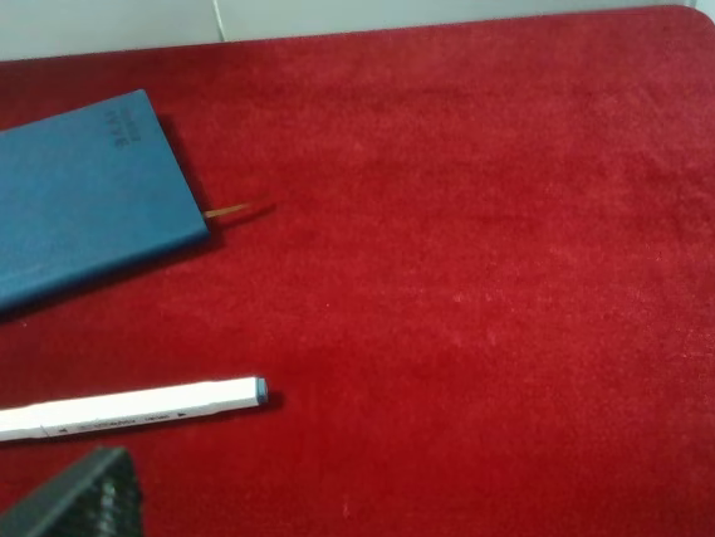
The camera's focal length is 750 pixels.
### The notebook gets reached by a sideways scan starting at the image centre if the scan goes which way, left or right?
left

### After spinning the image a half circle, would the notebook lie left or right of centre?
right

